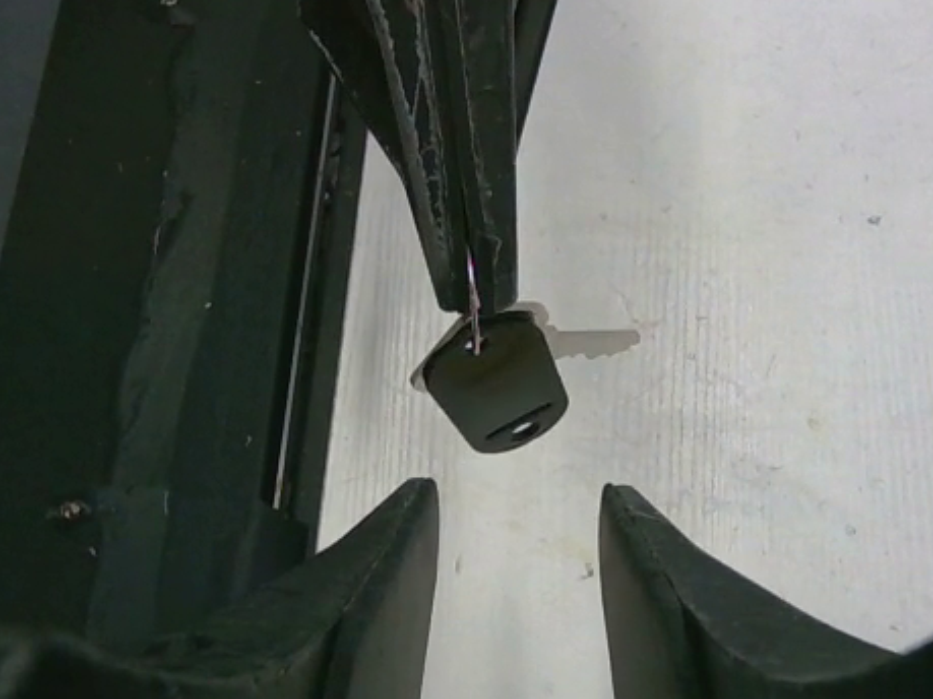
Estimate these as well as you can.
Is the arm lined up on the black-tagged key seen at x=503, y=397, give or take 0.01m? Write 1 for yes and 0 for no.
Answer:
0
